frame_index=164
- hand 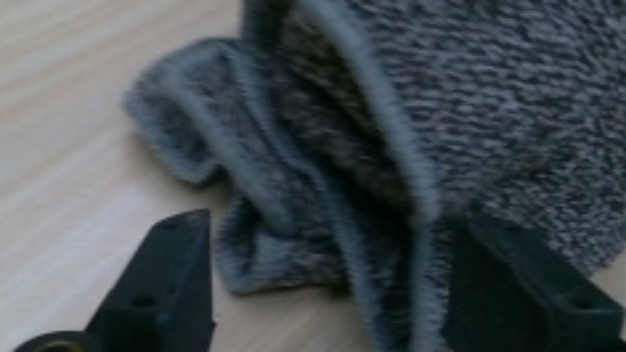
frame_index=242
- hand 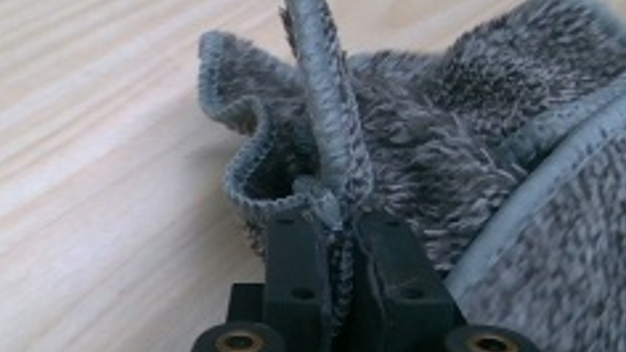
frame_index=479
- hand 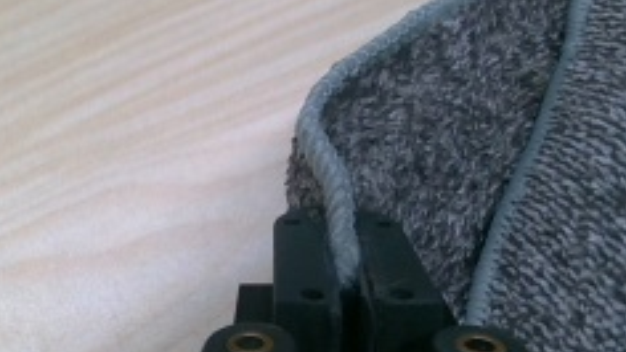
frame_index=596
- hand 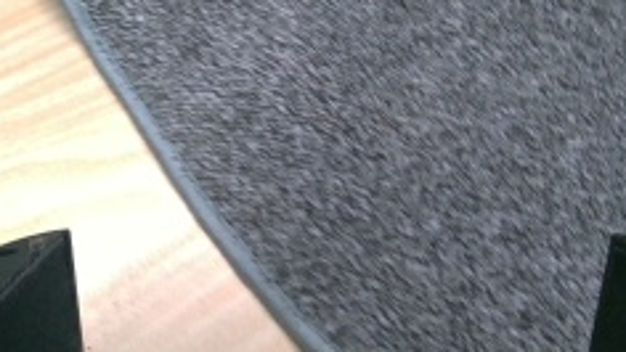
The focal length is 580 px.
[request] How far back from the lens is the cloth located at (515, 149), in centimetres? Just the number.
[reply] 17.5
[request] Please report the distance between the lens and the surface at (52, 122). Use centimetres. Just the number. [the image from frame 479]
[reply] 16.6
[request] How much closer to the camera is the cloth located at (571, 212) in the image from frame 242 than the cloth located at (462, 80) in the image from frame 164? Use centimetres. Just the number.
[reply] 3.4
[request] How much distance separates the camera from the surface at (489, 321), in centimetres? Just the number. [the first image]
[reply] 7.9
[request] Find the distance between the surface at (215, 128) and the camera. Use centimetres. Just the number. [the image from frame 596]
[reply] 16.8
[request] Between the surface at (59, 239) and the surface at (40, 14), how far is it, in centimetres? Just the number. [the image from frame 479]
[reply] 8.5
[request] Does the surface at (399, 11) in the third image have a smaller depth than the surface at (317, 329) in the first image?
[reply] No
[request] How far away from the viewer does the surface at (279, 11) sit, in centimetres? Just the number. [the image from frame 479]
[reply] 20.1
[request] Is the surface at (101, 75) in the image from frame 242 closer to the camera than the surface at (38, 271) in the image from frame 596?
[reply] No
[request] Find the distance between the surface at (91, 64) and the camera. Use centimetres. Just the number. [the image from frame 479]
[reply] 17.9
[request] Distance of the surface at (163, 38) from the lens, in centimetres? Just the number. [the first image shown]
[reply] 19.2
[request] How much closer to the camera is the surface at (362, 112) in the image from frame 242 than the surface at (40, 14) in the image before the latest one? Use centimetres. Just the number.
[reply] 6.8
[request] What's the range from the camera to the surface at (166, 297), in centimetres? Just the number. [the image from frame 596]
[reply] 13.7
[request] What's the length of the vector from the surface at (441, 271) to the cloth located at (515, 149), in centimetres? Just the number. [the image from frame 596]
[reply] 4.9
